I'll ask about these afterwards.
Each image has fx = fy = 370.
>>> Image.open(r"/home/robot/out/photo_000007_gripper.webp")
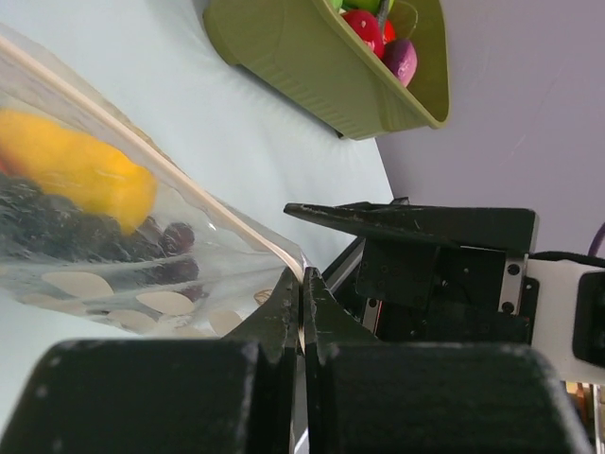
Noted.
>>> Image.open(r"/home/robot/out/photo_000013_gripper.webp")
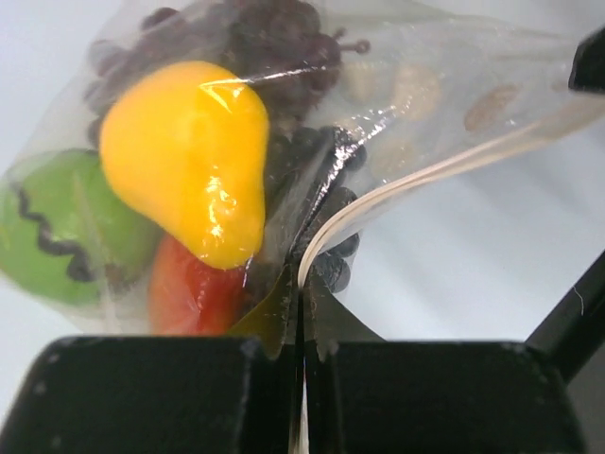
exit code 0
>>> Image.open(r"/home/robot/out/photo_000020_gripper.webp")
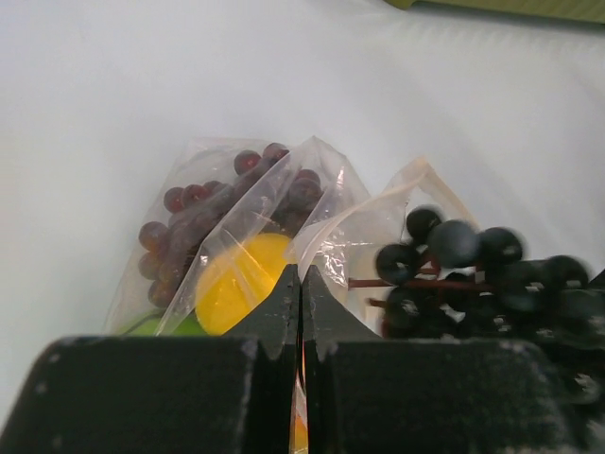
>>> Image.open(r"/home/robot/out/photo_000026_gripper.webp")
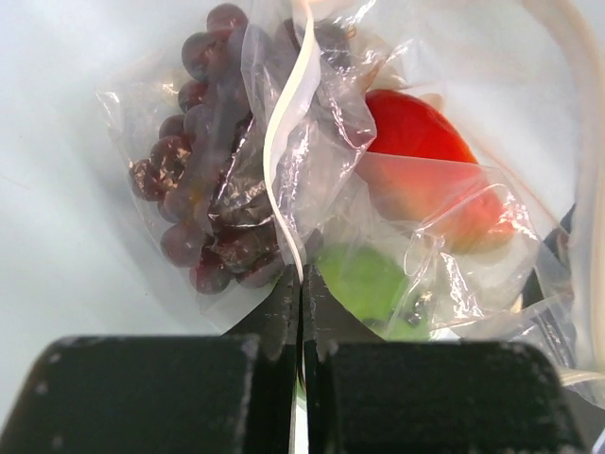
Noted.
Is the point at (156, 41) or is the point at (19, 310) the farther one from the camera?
point at (156, 41)
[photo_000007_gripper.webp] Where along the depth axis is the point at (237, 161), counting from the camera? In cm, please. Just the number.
45.3
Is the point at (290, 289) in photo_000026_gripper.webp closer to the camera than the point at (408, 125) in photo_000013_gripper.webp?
yes
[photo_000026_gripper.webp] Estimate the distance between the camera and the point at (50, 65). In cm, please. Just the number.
18.4
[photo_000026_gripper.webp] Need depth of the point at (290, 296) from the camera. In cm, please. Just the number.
10.7
